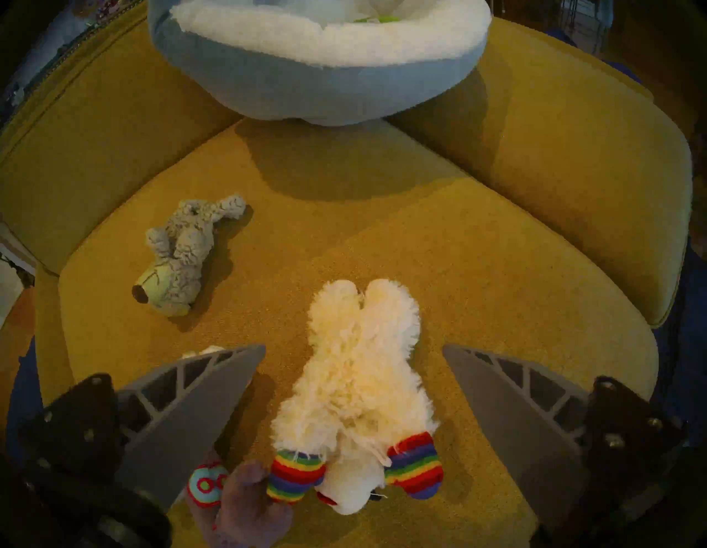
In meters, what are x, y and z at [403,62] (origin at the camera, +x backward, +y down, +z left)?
(-0.223, -0.192, -0.046)

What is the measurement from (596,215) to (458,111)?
0.23 meters

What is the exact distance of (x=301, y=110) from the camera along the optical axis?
251mm

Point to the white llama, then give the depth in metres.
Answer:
(355, 383), 0.155 metres

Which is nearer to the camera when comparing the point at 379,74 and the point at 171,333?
the point at 379,74

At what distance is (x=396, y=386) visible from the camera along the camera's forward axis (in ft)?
0.49

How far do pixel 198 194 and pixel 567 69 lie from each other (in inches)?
27.00

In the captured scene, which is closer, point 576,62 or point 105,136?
point 105,136

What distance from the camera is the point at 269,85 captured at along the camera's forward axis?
21.4 centimetres

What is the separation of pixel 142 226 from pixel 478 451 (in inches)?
17.66

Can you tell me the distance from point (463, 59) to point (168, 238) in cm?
35.5

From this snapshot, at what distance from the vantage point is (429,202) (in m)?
0.29

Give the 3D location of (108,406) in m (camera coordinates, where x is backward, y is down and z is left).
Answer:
(-0.049, 0.030, 0.056)

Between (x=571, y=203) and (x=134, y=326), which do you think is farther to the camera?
(x=571, y=203)

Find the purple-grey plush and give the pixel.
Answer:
[249, 504]

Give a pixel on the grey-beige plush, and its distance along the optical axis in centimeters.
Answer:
[179, 256], 23.7 centimeters

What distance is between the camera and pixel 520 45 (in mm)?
448

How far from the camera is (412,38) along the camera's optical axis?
22.4 cm

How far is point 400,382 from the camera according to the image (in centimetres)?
15.3

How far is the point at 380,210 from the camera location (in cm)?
28.9
